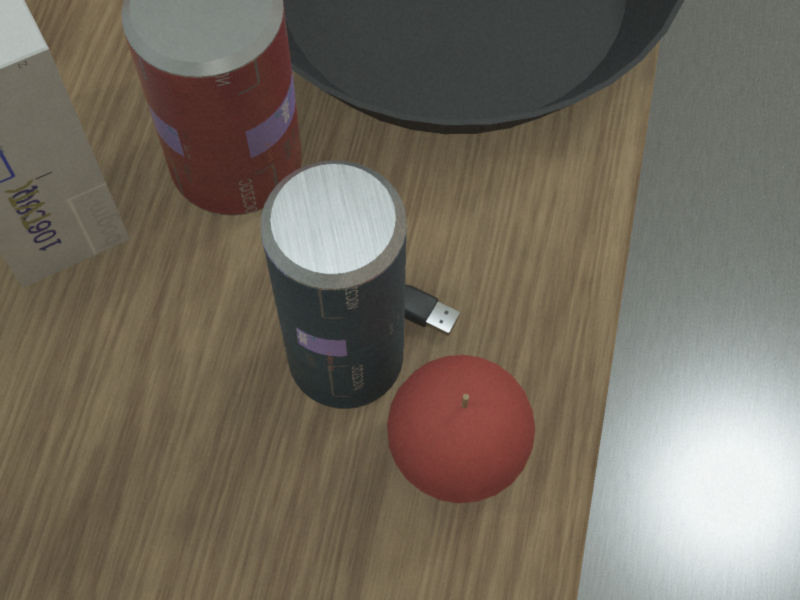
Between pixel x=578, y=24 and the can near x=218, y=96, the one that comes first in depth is the can near x=218, y=96.
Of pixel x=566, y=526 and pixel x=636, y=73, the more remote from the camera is pixel x=636, y=73.
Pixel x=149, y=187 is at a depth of 589 millimeters.
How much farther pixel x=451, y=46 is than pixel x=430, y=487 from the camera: 131 millimeters.
